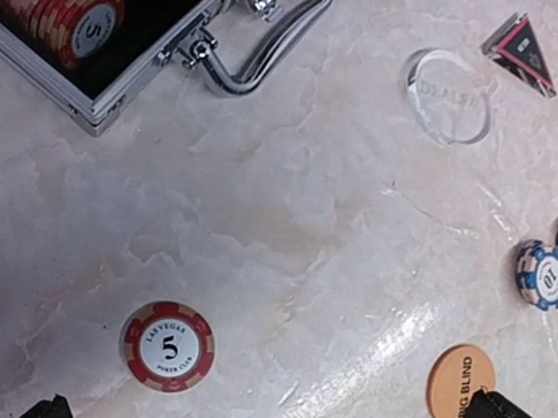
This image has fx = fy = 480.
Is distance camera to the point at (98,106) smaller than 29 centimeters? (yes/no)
Yes
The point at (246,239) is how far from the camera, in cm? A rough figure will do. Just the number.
22
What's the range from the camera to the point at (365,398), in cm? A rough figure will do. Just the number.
22
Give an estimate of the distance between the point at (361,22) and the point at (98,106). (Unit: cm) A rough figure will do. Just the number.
16
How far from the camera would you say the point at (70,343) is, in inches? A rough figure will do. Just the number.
7
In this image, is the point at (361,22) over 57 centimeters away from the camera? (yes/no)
No
